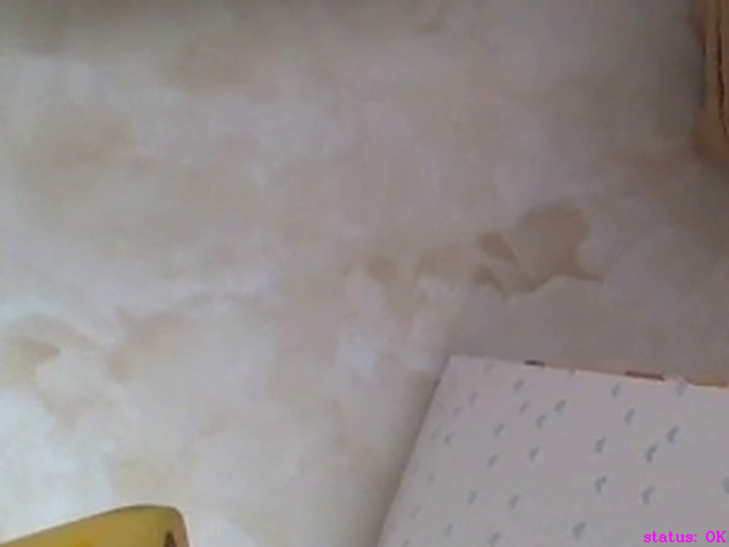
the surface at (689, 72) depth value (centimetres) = 33.6
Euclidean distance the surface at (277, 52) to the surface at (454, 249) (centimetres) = 7.8
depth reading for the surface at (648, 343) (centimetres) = 32.5
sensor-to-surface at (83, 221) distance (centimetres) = 27.5
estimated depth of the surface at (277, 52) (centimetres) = 29.3
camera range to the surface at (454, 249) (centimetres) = 30.7
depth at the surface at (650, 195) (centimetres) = 32.9
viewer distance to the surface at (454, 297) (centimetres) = 30.6
